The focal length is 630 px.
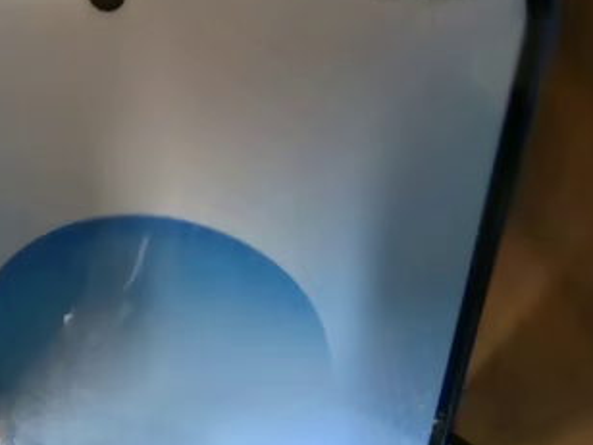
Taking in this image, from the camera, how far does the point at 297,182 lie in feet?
0.210

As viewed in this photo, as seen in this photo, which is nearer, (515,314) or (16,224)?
(16,224)

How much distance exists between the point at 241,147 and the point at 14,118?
0.074 feet

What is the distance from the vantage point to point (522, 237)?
3.25 inches

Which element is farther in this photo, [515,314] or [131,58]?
[515,314]

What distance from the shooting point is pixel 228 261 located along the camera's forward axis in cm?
6.8

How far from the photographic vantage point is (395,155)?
0.064m

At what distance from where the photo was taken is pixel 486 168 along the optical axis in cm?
6.6

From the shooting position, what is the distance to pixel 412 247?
0.069 metres

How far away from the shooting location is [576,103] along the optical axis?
0.074 meters

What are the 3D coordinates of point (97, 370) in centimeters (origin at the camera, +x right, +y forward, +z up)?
(-2.5, 7.5, -1.9)

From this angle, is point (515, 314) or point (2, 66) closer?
point (2, 66)

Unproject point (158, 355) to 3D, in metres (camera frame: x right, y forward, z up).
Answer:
(-0.017, 0.074, -0.016)

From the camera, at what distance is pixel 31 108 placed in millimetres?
58

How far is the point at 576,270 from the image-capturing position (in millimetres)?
86

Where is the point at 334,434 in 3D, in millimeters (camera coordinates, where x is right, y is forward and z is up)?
(4, 83, -27)

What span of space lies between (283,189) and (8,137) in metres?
0.028

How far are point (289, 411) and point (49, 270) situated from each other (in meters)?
0.035

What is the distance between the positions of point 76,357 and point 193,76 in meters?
0.038

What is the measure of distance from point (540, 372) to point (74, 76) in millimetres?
75

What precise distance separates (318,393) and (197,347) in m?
0.016
